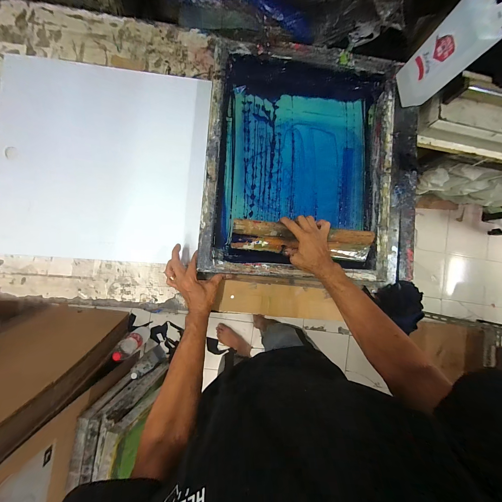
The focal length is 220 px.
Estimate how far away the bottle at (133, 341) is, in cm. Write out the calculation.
Edges: (112, 360), (149, 328)
Actual span ~ 24.3 cm
Apparent span = sqrt((149 - 112)**2 + (360 - 328)**2) = 49 px
Depth = focal length * actual span / apparent span = 220 * 24.3 / 49 = 109.1 cm
